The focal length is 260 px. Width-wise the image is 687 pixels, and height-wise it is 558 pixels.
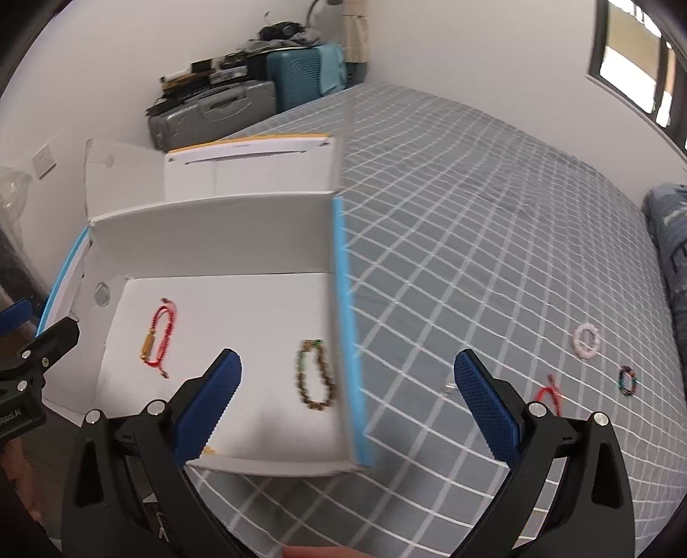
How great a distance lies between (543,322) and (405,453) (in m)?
0.270

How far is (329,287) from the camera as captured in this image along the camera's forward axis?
0.322 meters

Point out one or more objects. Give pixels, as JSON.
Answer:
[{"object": "dark multicoloured bracelet", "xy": [627, 380]}, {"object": "pink bead bracelet", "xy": [586, 341]}]

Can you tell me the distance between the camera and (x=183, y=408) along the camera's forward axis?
0.062 meters

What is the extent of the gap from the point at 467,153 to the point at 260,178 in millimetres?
591

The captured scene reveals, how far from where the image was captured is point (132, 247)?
0.842ft

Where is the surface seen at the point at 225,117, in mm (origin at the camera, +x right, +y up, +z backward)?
(-411, 532, -674)

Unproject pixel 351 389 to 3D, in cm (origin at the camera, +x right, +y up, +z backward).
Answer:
(0.0, -6.2, -14.0)

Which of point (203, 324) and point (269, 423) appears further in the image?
point (203, 324)

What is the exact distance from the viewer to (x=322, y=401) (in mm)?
237

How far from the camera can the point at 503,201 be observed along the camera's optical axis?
51.6 centimetres

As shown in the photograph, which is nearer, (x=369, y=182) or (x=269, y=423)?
(x=269, y=423)

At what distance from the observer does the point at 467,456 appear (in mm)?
201

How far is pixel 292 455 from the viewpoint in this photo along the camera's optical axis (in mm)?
202

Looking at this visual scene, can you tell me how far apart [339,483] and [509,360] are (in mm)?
234

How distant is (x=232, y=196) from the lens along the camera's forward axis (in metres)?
0.234

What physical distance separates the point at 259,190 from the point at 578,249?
704 millimetres

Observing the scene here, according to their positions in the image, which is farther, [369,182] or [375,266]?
[369,182]
